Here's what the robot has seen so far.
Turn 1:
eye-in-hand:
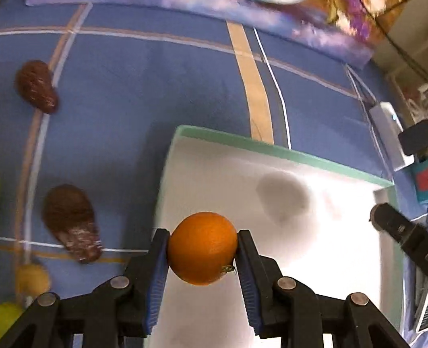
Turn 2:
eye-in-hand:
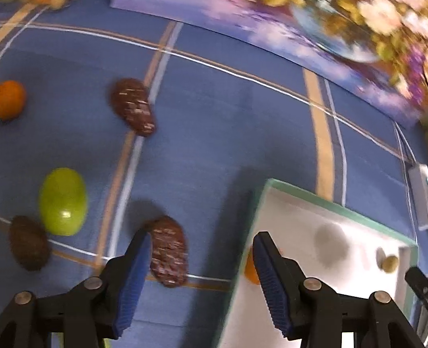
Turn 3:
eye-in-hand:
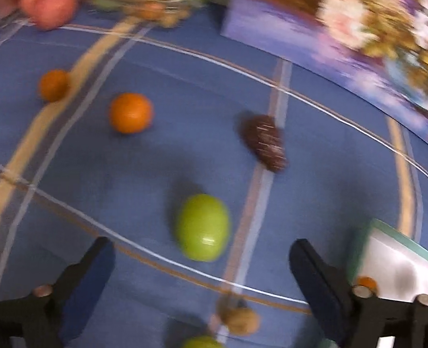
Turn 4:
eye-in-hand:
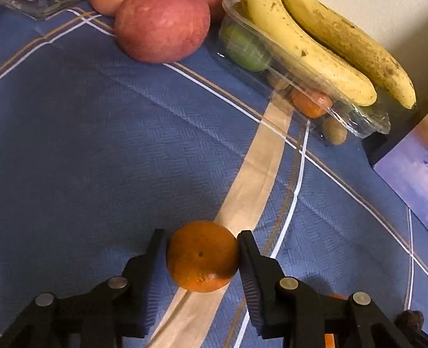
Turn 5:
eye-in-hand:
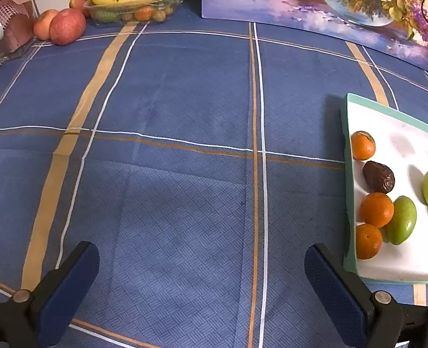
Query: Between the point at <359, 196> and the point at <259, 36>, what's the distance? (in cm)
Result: 30.1
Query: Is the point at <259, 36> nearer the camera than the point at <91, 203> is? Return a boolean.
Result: False
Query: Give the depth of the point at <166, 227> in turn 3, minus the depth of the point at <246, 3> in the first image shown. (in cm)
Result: -8.7
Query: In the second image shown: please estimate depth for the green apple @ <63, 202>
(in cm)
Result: 14.7
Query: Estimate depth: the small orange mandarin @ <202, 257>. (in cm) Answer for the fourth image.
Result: 10.0
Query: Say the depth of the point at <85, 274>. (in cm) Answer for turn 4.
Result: 10.4
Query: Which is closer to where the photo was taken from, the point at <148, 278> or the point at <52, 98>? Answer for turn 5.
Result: point at <148, 278>
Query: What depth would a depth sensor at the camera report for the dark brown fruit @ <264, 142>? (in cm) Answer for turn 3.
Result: 22.0
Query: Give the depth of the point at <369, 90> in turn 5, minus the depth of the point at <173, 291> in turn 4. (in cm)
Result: 20.6
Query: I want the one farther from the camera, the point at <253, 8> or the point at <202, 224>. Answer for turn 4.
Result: point at <253, 8>
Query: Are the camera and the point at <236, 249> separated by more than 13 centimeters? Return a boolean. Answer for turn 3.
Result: True
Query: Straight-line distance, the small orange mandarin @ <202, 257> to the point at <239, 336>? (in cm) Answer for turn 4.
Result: 6.3
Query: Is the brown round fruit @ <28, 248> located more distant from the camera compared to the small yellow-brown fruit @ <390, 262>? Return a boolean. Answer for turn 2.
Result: False
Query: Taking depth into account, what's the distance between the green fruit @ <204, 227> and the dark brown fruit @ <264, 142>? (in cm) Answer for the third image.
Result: 9.8
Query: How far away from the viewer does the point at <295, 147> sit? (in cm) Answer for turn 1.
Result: 25.2
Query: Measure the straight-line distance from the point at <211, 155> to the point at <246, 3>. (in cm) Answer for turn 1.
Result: 23.4
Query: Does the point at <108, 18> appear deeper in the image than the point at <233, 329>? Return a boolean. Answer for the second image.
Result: True
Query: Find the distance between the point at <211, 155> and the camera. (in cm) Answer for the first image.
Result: 21.3
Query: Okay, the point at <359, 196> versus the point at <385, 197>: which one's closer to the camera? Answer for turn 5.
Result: point at <385, 197>
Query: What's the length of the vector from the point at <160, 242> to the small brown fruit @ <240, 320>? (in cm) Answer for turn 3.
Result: 8.7
